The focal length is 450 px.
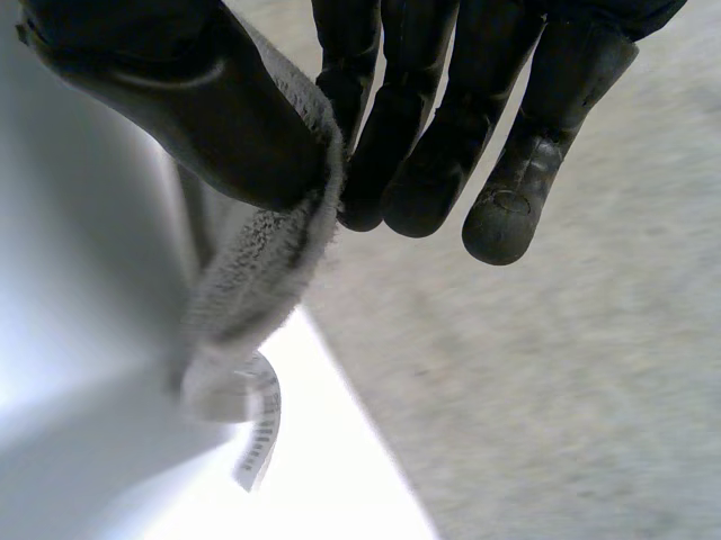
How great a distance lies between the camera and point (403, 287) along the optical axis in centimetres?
61.8

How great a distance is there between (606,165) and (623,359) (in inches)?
9.30

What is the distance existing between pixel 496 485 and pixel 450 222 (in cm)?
36.0

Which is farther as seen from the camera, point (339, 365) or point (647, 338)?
point (339, 365)

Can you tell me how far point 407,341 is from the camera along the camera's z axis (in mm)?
621

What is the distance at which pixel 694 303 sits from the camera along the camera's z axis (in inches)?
20.09

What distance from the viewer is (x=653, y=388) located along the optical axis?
1.736 feet

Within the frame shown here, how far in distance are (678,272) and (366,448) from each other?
1.441 feet

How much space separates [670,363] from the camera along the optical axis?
52.2cm

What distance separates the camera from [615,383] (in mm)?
542

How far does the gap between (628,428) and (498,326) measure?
0.195 m

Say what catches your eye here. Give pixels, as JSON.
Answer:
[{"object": "small white tag", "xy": [258, 433]}]

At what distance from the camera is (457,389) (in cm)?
60.3

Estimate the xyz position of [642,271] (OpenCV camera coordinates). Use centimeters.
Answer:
(34.2, 0.6, 52.5)

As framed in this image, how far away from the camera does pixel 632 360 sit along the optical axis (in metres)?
0.534

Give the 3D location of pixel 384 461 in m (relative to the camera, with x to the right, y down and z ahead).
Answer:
(0.039, 0.272, 0.614)

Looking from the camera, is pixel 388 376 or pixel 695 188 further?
pixel 388 376
